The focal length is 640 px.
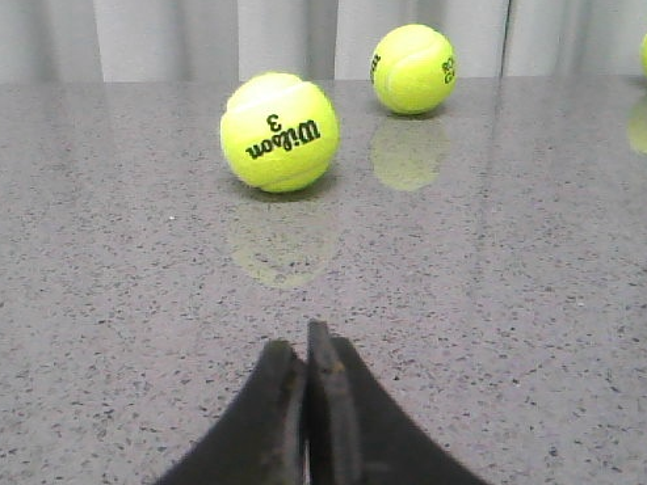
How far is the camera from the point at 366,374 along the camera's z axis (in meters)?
0.104

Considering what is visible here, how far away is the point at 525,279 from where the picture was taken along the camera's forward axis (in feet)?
0.962

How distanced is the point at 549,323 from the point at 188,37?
0.488 metres

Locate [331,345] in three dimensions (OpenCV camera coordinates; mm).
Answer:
(1, 19, 116)

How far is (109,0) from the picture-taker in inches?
23.45

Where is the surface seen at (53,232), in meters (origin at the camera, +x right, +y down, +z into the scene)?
(-0.146, -0.005, 0.346)

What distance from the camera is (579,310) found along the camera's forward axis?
0.890 ft

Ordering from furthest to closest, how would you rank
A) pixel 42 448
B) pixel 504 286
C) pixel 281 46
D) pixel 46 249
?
pixel 281 46 > pixel 46 249 > pixel 504 286 > pixel 42 448

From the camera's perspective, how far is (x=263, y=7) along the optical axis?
600 millimetres

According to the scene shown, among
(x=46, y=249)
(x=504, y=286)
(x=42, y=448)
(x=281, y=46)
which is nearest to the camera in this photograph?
(x=42, y=448)

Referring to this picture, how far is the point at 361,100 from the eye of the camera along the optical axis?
574mm

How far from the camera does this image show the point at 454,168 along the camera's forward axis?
41.9 centimetres

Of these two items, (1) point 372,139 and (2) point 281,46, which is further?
(2) point 281,46

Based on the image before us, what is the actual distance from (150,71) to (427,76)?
29.2cm

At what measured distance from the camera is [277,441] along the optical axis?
0.081m

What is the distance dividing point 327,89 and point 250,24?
9.6 centimetres

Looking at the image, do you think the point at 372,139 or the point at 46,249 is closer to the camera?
the point at 46,249

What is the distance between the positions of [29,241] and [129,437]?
0.550 feet

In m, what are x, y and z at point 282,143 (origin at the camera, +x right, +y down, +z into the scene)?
(-0.022, -0.054, 0.350)

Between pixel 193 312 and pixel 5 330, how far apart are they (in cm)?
7.6

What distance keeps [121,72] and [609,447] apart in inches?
22.19

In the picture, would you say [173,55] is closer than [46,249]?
No

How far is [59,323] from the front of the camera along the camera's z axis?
0.267 meters
